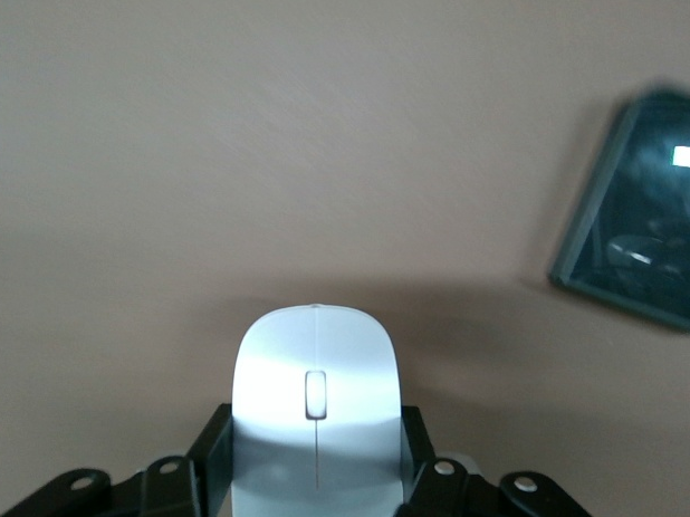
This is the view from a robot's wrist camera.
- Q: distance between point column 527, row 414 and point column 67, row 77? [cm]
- 24.5 cm
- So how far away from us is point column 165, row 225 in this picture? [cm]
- 18.8 cm
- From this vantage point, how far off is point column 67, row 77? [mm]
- 183 mm
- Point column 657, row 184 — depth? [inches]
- 6.2 in
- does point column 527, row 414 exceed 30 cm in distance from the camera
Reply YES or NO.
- NO
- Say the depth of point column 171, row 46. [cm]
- 17.9 cm
